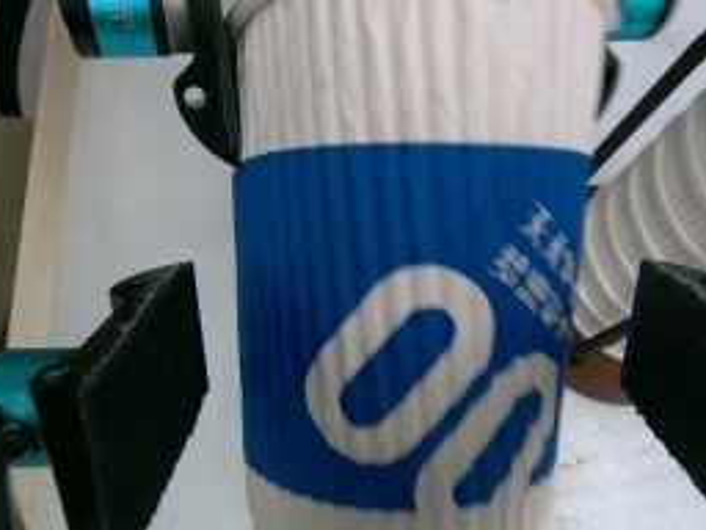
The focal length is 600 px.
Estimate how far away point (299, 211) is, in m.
0.083
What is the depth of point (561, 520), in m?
0.238
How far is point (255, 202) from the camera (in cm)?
8.9
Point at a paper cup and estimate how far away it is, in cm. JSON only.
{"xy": [417, 103], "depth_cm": 7.5}
